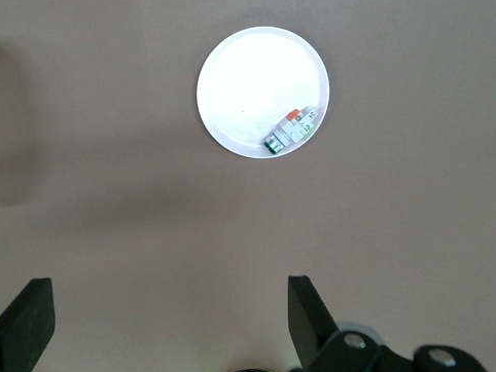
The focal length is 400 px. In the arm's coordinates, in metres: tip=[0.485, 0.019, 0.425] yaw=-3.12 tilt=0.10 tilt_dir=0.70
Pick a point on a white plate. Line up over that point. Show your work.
White plate: at (263, 72)
Spot straight below the gripper: (209, 128)
Error right in the image ≈ 0.078 m
Error up in the image ≈ 0.078 m
Image right, in the arm's axes = (cos(yaw), sin(yaw)) = (cos(-3.12), sin(-3.12)) = (-1.000, -0.022)
Image up, in the arm's axes = (-sin(yaw), cos(yaw)) = (0.022, -1.000)
Move = error right · image right + error up · image up = 0.078 · (-1.000, -0.022) + 0.078 · (0.022, -1.000) = (-0.076, -0.080) m
Target = tip + move = (0.485, 0.019) + (-0.076, -0.080) = (0.409, -0.061) m
Distance to move = √((-0.076)² + (-0.080)²) = 0.110 m
Lined up before moving (within 0.02 m)? 0.110 ≥ 0.02, so no
